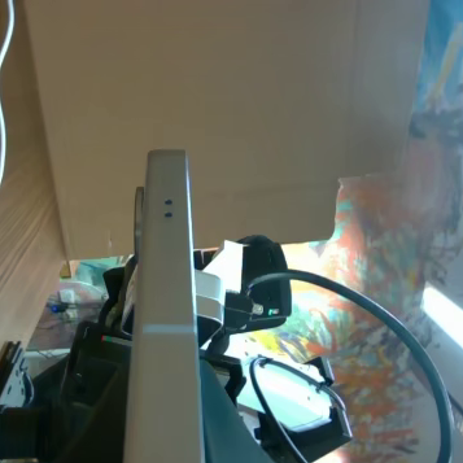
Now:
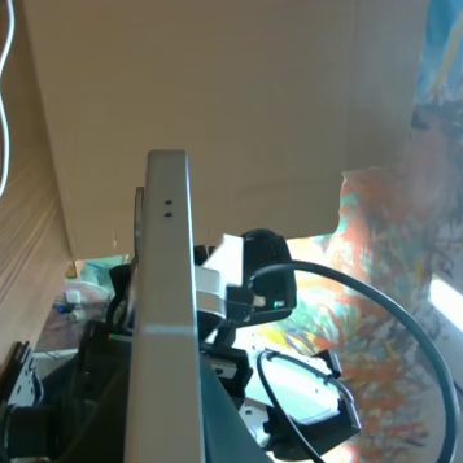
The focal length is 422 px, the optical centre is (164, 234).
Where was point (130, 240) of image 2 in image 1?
[129, 240]
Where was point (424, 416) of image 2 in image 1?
[415, 423]
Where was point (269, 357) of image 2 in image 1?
[262, 364]
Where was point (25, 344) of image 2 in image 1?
[16, 344]
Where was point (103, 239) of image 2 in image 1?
[98, 239]
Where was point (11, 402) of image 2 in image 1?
[0, 403]
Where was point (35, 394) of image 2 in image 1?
[26, 395]
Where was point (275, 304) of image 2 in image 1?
[270, 311]
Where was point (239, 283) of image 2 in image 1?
[238, 290]
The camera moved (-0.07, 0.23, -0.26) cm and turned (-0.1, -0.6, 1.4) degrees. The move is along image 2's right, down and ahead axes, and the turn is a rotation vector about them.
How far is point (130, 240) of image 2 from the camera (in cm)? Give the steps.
In image 1: (129, 240)
Lens distortion: small
Corrected for the turn = (129, 240) rotated by (0.1, 0.6, -1.4) degrees = (134, 240)
Parallax in x = 134 - 130 = 4 px, too small to triangulate
Estimated depth ≈ 100.3 cm
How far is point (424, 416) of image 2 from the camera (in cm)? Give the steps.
In image 1: (415, 423)
Lens distortion: small
Corrected for the turn = (415, 423) rotated by (0.1, 0.6, -1.4) degrees = (425, 417)
Parallax in x = 425 - 424 = 1 px, too small to triangulate
Estimated depth ≈ 328.0 cm
